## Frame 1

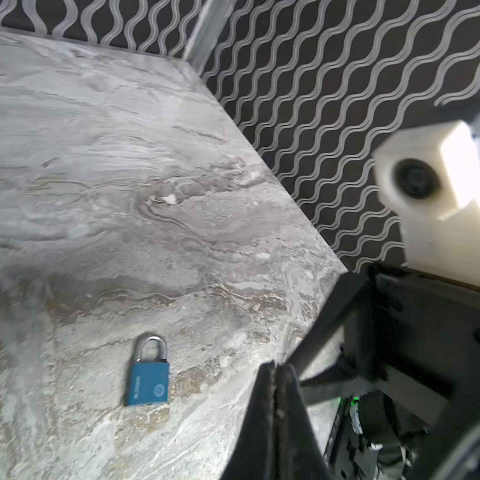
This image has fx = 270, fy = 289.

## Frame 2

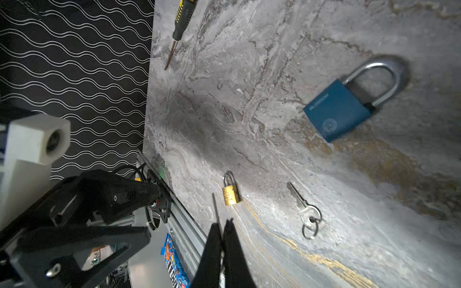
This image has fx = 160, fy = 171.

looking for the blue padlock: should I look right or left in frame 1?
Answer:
left
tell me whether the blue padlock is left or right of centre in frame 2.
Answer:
right
